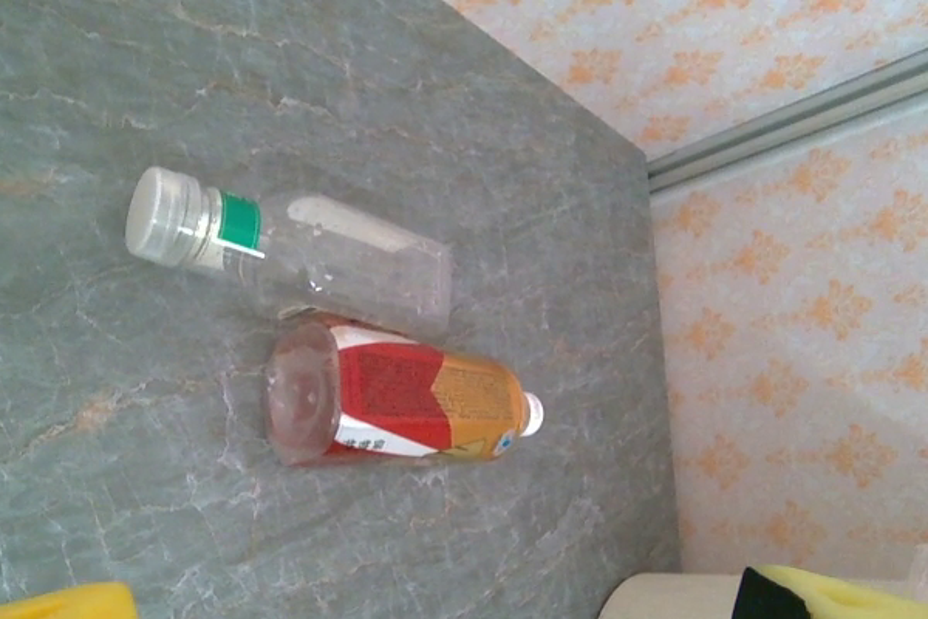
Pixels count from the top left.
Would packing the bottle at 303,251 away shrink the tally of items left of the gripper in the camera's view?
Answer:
Yes.
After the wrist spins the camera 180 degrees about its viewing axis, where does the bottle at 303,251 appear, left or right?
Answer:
Right.
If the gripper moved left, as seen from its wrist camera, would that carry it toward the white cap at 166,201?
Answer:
Yes.
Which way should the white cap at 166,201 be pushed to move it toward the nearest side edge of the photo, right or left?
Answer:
Left.
